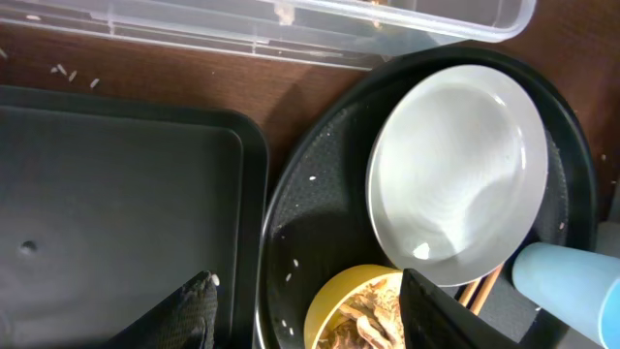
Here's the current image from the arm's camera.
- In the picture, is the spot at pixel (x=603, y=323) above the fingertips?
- no
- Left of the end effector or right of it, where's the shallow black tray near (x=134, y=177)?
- left
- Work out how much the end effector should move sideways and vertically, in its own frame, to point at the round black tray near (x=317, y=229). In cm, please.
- 0.6 cm to the right, 7.9 cm down
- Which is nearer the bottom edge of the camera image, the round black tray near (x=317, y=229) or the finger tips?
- the finger tips
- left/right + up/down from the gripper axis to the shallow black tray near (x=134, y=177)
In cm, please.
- 11.7 cm to the left, 2.1 cm down
